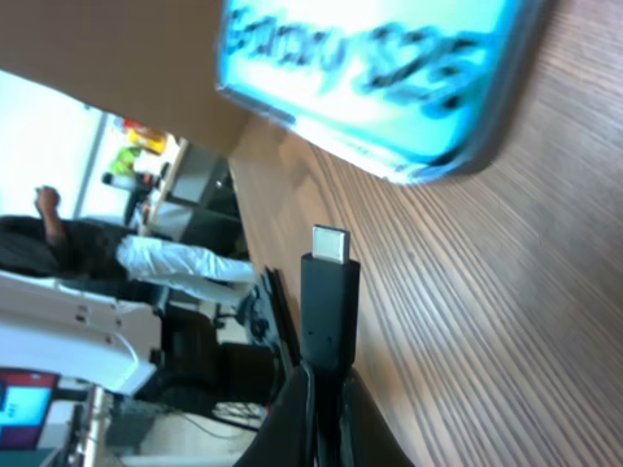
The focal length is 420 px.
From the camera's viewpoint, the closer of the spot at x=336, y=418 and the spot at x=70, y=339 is the spot at x=336, y=418.
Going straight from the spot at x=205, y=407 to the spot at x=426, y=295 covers 22.7 centimeters.
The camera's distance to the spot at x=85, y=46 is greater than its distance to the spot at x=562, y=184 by 45.7 centimeters.
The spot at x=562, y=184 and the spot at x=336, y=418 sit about 23.4 centimeters from each other.
